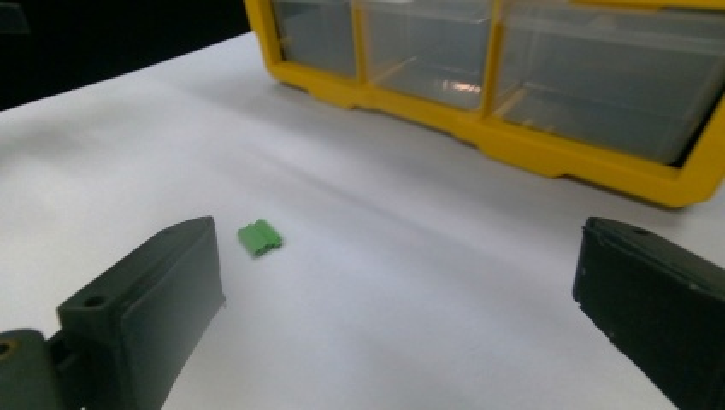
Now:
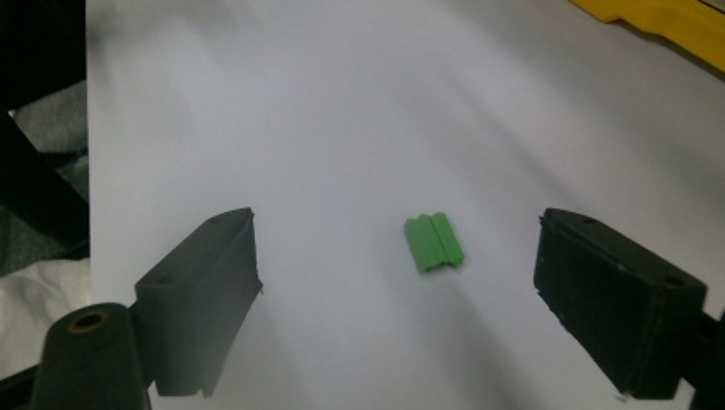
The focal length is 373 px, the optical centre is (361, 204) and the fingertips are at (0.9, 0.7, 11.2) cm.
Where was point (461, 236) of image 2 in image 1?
[277, 227]
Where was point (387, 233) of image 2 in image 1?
[227, 243]
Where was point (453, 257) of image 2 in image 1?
[274, 240]
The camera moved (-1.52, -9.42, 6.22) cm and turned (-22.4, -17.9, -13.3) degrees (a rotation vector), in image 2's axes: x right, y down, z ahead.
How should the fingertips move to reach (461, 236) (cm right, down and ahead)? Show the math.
Same point in image 1: (277, 227)
Lens distortion: small
Corrected for the turn = (277, 227) rotated by (22.4, 17.9, 13.3) degrees = (409, 70)
Parallax in y = 70 - 236 = -166 px
Pixels from centre = 70 - 204 = -134 px
Depth = (focal length * move down - pixels from centre * move ahead) / parallax = (373 * (-9.42) - (-134) * 6.22) / (-166) = (-3513.66 - (-833.48)) / (-166) = -2680.18 / (-166) = 16.1 cm
Right of the camera = (x - centre x) * depth / focal length = (461 - 361) * 16.1 / 373 = 4.3 cm
Down from the camera = (y - centre y) * depth / focal length = (236 - 204) * 16.1 / 373 = 1.4 cm
Offset = (right, down, depth) - fingertips = (4.3, 1.4, 16.1) - (0.9, 0.7, 11.2) = (3.4, 0.7, 4.9) cm
Would the fingertips close on that exact spot? no
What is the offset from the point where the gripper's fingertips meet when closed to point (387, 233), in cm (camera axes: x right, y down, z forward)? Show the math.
Same point in image 1: (227, 243)
Lens distortion: small
Corrected for the turn = (227, 243) rotated by (22.4, 17.9, 13.3) degrees = (358, 78)
Parallax in y = 78 - 233 = -155 px
Pixels from centre = 78 - 204 = -126 px
Depth = (focal length * move down - pixels from centre * move ahead) / parallax = (373 * (-9.42) - (-126) * 6.22) / (-155) = (-3513.66 - (-783.72)) / (-155) = -2729.94 / (-155) = 17.6 cm
Right of the camera = (x - centre x) * depth / focal length = (387 - 361) * 17.6 / 373 = 1.2 cm
Down from the camera = (y - centre y) * depth / focal length = (233 - 204) * 17.6 / 373 = 1.4 cm
Offset = (right, down, depth) - fingertips = (1.2, 1.4, 17.6) - (0.9, 0.7, 11.2) = (0.3, 0.7, 6.4) cm
Would the fingertips close on that exact spot? no
